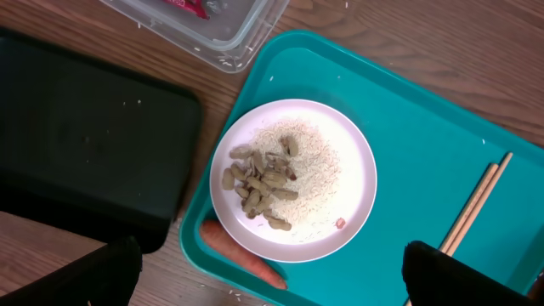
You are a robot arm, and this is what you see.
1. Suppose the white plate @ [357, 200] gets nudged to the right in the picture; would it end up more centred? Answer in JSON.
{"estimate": "no"}
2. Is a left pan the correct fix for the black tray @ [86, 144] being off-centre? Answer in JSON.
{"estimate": "yes"}
